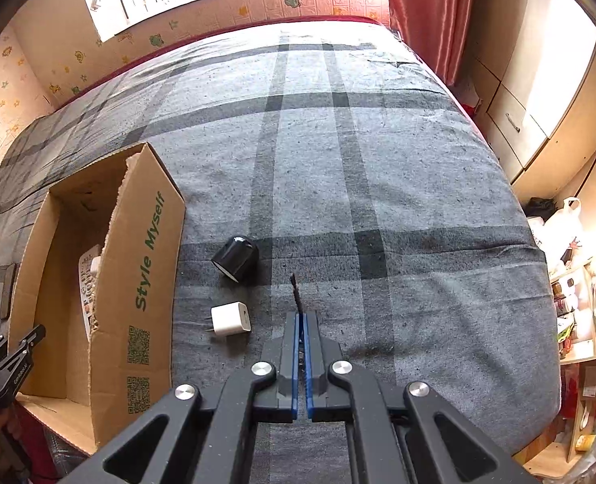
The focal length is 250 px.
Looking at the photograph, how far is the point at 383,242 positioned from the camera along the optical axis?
0.25 m

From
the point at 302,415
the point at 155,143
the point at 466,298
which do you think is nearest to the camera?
the point at 302,415

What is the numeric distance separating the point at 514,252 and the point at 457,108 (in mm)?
312

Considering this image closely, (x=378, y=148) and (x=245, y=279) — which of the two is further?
(x=378, y=148)

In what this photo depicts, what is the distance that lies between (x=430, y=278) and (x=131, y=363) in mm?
291

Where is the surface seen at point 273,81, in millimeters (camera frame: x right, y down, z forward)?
(-50, -332, 434)

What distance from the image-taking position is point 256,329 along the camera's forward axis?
0.752ft

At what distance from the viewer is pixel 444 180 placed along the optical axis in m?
0.28

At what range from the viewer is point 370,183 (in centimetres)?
29.1

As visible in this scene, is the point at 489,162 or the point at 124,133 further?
the point at 124,133

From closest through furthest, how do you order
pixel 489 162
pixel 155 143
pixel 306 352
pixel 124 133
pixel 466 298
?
1. pixel 306 352
2. pixel 466 298
3. pixel 489 162
4. pixel 155 143
5. pixel 124 133

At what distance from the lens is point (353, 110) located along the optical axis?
36.7 centimetres

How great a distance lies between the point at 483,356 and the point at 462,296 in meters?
0.07

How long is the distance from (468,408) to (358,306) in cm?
16.2

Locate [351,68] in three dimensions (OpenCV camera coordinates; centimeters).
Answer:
(11.6, -38.4, 44.2)

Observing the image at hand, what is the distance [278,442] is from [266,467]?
32 millimetres

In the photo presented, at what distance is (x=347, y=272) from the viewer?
0.799 ft

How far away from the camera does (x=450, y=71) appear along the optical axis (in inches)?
31.40

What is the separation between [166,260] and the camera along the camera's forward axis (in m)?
0.24

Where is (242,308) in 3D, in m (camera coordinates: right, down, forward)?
(-0.053, 0.063, 0.227)

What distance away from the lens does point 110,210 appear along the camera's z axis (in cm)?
28.8

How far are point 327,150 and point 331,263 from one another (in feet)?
0.54

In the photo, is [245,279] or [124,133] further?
[124,133]
